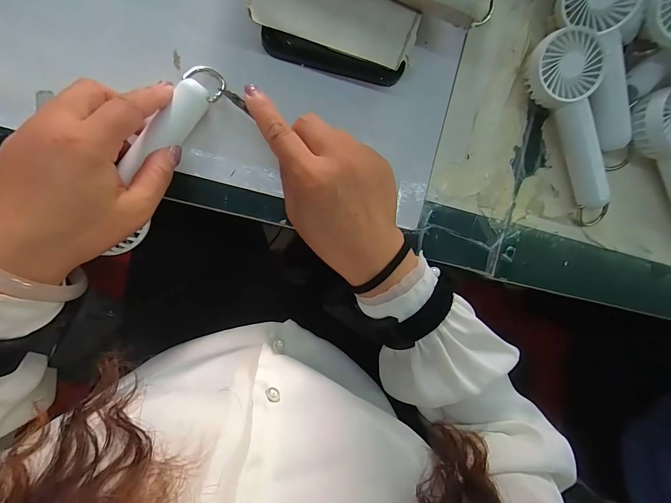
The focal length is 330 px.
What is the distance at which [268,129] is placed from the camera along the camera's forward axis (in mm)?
225

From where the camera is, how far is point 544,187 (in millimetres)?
307

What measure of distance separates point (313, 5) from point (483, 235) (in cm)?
23.3

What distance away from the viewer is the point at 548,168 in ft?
1.00

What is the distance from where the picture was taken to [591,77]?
270mm

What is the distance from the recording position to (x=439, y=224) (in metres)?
0.30

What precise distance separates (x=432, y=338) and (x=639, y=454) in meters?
0.46

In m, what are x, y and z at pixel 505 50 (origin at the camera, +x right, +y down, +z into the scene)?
(0.147, -0.174, 0.289)

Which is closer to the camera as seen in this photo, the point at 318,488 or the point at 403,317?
the point at 318,488

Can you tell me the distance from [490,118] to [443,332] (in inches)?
7.52

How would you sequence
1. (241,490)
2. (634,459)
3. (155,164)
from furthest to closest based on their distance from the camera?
(634,459)
(155,164)
(241,490)

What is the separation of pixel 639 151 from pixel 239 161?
34.9cm

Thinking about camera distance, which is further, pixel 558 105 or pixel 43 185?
pixel 558 105

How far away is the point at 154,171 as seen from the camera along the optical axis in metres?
0.23

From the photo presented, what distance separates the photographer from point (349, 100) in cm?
28.2

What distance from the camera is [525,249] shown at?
30.7cm

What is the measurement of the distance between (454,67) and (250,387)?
0.31 m

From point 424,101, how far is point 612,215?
0.20 metres

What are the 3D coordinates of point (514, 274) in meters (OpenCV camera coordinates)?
(0.165, 0.022, 0.308)

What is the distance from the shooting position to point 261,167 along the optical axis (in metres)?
0.28

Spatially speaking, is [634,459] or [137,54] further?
[634,459]

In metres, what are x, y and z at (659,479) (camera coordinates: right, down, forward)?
(0.424, 0.298, 0.437)

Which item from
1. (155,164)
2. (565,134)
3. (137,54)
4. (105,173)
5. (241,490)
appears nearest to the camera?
(241,490)
